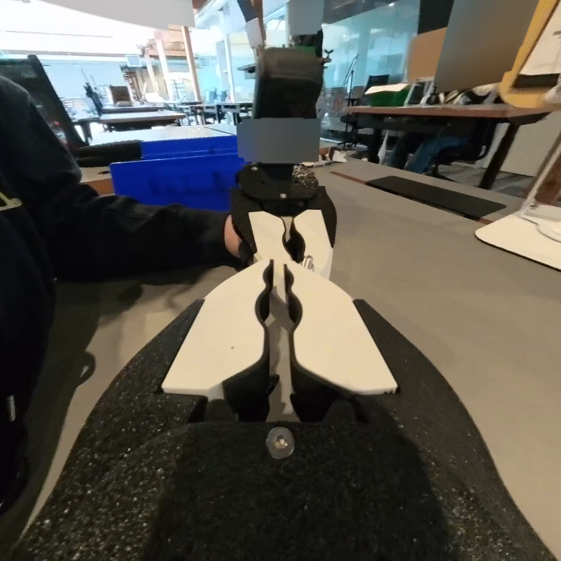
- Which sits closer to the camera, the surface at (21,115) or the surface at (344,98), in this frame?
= surface at (21,115)
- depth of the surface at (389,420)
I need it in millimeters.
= 56
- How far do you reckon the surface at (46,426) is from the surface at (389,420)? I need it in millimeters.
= 222
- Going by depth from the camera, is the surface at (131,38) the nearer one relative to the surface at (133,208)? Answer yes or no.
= No
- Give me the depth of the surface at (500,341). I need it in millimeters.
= 201
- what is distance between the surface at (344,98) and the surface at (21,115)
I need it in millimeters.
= 5967
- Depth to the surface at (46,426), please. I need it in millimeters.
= 160
